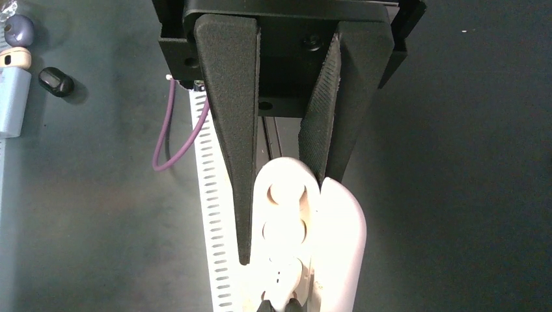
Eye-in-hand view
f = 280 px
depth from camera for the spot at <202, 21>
That's 8.6 cm.

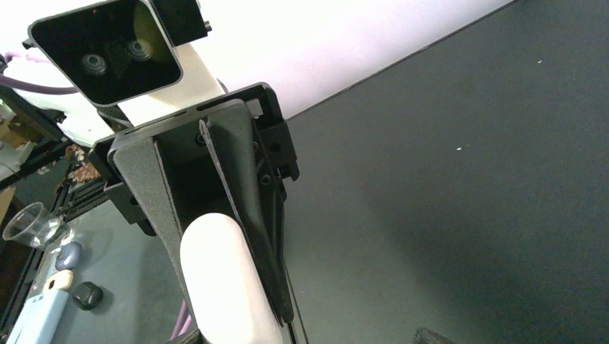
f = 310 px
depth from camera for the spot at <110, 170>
That's 16.0 cm.

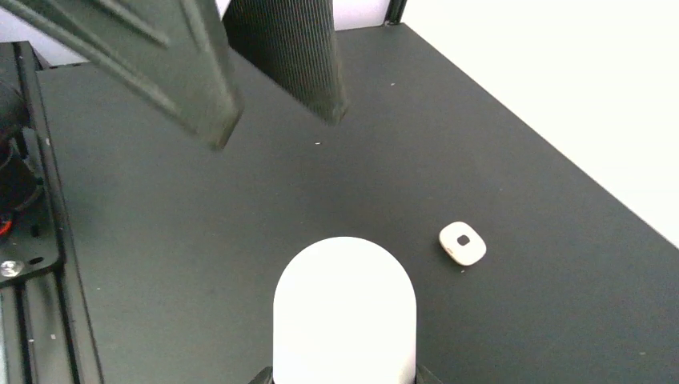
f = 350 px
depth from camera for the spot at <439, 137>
That's 56.1 cm.

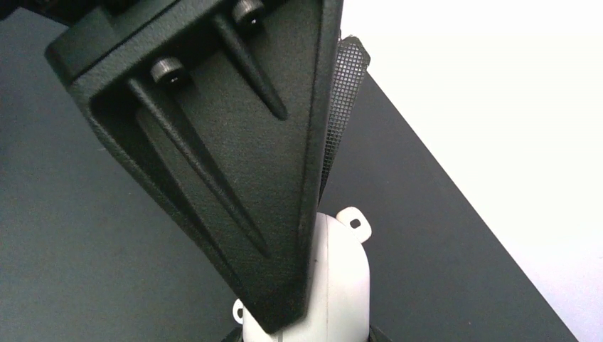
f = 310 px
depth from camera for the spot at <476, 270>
That's 52.6 cm.

